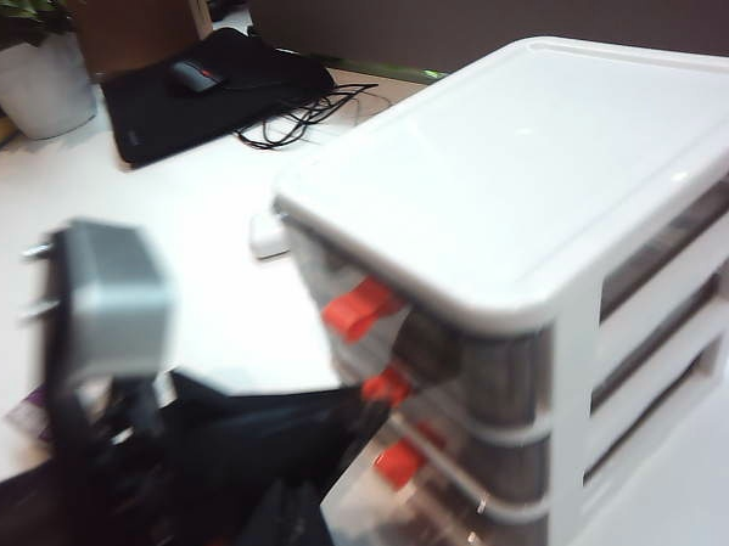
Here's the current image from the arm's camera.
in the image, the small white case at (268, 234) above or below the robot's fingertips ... above
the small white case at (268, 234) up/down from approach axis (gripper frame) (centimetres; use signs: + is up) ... -12.2
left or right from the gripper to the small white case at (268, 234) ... left
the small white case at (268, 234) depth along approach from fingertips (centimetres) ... 35.9
